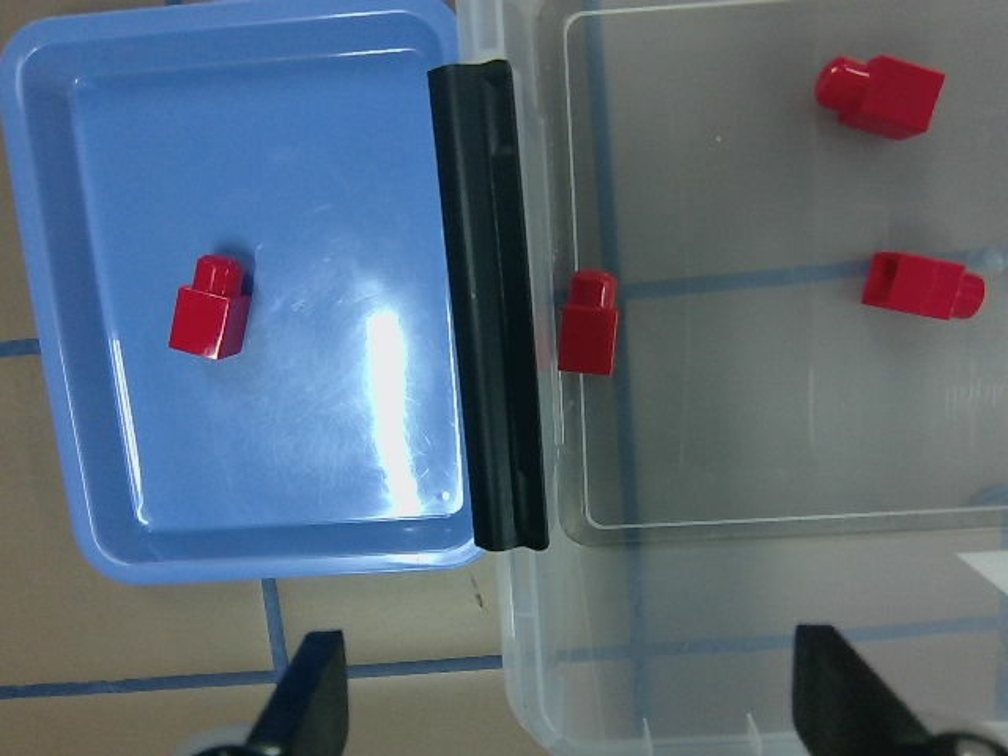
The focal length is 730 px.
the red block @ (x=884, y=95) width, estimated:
38 mm.
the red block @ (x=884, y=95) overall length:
61 mm.
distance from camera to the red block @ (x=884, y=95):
381 mm.
